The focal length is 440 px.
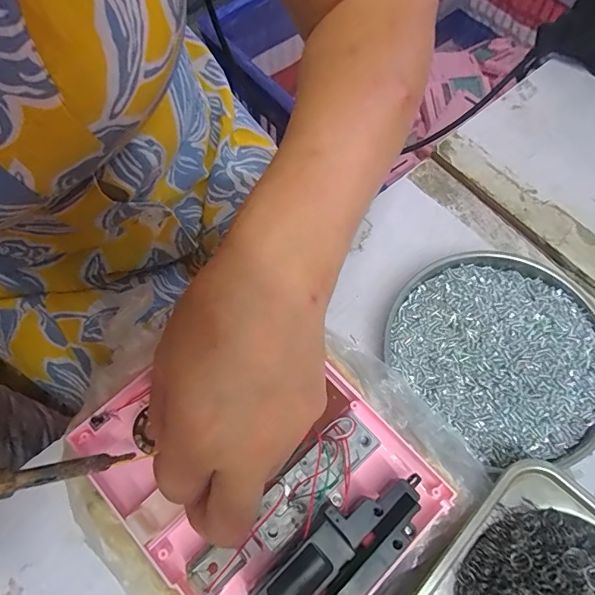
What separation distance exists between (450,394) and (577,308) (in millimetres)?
100

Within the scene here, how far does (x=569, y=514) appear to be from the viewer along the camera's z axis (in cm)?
21.7

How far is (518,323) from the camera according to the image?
0.269 meters

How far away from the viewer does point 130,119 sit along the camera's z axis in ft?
0.834

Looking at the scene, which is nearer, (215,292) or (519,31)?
(215,292)

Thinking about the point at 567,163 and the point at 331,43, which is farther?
the point at 567,163

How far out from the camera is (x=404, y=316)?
283 millimetres

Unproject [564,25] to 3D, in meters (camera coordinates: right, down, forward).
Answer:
(0.216, -0.219, 0.366)

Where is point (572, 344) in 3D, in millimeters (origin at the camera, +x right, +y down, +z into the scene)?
(168, 29, 267)

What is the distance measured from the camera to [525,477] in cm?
22.1

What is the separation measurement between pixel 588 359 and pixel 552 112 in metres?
0.212

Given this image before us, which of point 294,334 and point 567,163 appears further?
point 567,163

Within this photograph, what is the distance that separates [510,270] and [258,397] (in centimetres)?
20.9

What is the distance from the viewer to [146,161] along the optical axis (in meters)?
0.325

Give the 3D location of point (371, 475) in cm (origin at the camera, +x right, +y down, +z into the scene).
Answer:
(4.1, 9.8, 23.6)

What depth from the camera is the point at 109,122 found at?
0.796ft

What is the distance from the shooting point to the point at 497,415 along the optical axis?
25.4 cm

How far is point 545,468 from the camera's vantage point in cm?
22.0

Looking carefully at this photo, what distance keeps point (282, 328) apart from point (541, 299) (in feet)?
0.624

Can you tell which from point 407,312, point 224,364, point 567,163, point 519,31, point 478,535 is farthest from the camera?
point 519,31

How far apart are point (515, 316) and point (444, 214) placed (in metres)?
0.100

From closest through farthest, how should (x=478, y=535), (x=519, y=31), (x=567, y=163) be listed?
1. (x=478, y=535)
2. (x=567, y=163)
3. (x=519, y=31)

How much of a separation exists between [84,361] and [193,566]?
22.0 centimetres
